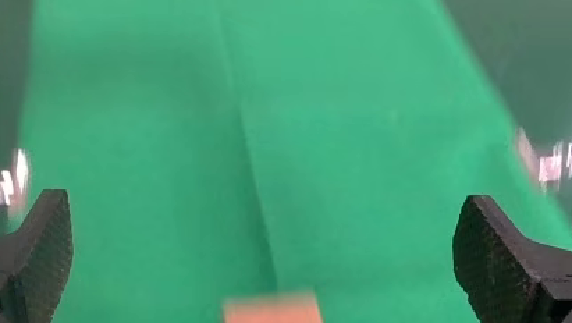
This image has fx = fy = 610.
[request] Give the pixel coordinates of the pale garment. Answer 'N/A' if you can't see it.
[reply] N/A
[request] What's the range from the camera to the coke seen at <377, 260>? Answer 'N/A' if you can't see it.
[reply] N/A
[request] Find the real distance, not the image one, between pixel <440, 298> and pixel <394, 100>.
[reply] about 28.8 cm
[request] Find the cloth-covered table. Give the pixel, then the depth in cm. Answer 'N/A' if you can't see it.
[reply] <234, 87>, 81.3 cm
